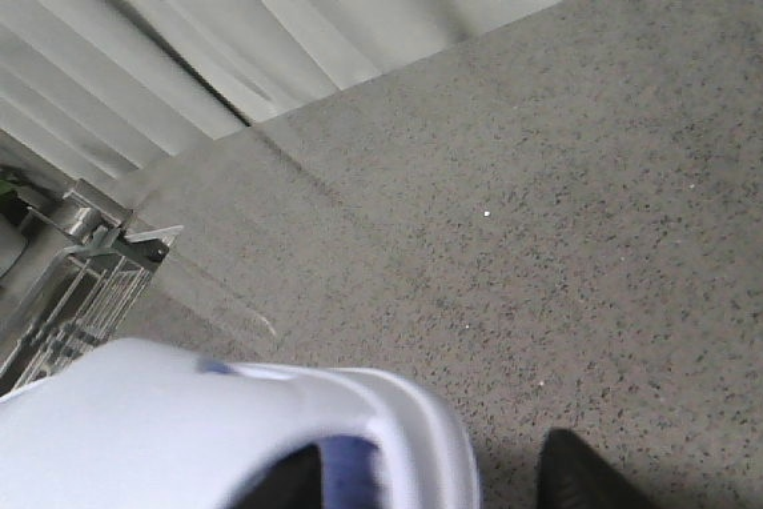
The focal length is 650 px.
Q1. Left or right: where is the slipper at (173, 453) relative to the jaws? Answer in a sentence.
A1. With the gripper as reference, the slipper at (173, 453) sits to the left.

